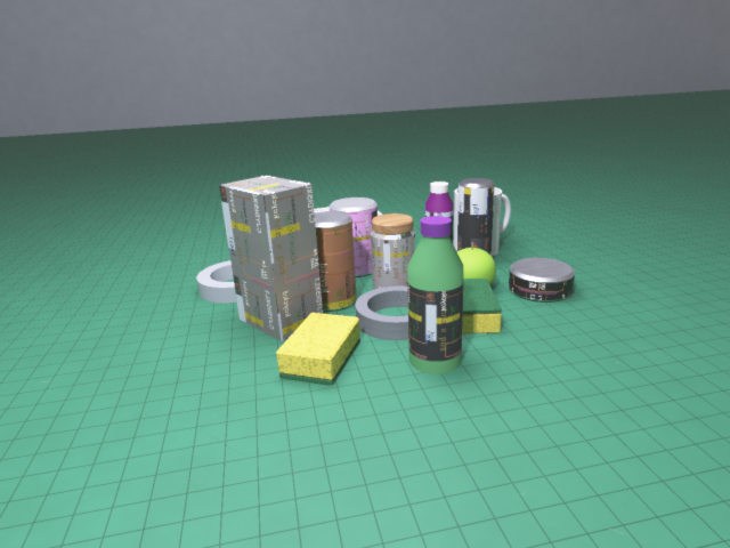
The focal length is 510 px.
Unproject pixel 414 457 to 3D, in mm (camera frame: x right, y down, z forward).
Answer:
(41, 151, 418)

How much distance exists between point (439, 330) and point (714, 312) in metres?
0.38

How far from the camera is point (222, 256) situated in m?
0.91

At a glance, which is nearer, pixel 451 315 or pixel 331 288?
pixel 451 315

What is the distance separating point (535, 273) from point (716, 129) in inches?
77.68

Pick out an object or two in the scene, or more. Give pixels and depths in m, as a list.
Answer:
- box (273, 252): 0.568 m
- jar (391, 249): 0.686 m
- can (476, 214): 0.756 m

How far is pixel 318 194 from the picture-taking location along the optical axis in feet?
4.36

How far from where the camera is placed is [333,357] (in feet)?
1.68

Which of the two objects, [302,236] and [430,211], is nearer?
[302,236]

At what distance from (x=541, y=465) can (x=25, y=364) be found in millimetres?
564

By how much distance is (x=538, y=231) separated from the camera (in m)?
0.96

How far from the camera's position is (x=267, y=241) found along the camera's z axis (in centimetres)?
56.2

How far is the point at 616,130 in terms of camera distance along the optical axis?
2212 mm

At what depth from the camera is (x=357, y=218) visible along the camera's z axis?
2.452 ft

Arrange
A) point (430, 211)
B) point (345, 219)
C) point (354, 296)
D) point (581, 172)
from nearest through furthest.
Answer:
point (345, 219) < point (354, 296) < point (430, 211) < point (581, 172)

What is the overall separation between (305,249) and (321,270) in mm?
61

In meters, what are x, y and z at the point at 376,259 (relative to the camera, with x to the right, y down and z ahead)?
(0.017, -0.020, 0.703)

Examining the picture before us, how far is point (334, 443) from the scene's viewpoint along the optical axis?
438 millimetres
